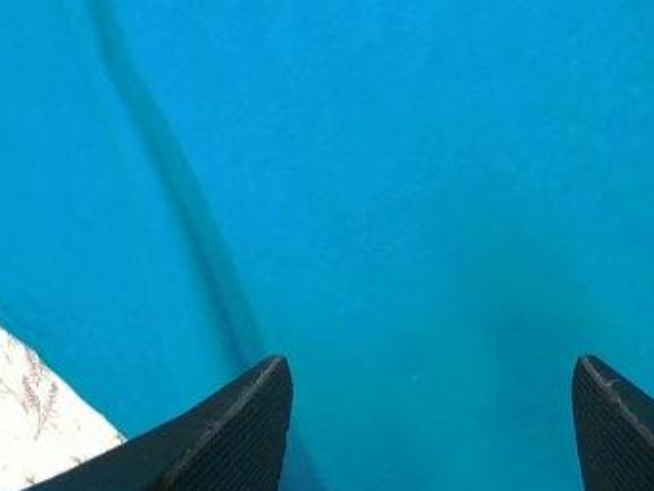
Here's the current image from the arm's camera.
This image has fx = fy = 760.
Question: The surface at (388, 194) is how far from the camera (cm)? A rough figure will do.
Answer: Roughly 26 cm.

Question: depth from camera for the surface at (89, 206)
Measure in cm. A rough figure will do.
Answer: Looks like 30 cm.

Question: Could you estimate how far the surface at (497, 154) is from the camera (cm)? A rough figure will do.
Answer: The surface at (497, 154) sits about 25 cm away.

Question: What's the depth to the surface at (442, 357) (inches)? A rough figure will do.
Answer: Roughly 10 in.

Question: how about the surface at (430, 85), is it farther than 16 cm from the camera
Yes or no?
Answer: yes

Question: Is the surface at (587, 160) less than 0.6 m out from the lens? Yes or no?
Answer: yes

